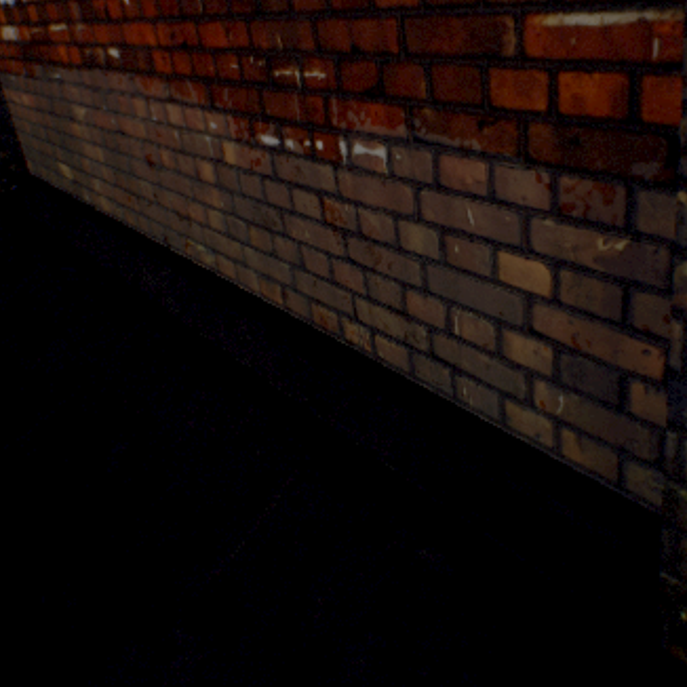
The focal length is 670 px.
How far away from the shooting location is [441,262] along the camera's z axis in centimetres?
152

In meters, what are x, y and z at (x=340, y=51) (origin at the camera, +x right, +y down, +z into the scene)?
(-0.01, -0.68, 1.50)

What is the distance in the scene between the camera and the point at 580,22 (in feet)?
3.23

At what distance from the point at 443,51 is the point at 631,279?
565 mm

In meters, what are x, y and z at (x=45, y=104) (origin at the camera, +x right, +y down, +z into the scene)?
(-1.60, -1.32, 3.67)

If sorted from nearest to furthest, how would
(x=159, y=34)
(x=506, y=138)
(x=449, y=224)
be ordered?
(x=506, y=138) → (x=449, y=224) → (x=159, y=34)

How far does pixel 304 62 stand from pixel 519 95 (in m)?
0.69

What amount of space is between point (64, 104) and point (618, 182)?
313 cm

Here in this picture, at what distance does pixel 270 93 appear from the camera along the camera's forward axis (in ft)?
5.95

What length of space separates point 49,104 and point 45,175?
2.50 feet

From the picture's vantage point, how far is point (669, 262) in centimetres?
105

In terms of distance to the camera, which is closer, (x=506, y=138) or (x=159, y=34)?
(x=506, y=138)

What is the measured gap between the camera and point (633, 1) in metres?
0.90

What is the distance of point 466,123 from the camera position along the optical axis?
1275mm

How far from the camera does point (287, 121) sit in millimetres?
1800

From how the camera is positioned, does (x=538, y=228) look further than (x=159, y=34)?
No

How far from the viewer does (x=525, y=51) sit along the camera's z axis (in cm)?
109

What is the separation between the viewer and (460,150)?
4.33ft

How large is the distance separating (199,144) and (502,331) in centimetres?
138

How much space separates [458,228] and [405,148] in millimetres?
218

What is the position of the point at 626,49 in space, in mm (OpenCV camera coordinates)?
(435, -452, 945)

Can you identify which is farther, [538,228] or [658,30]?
[538,228]

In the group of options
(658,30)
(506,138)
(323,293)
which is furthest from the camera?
(323,293)
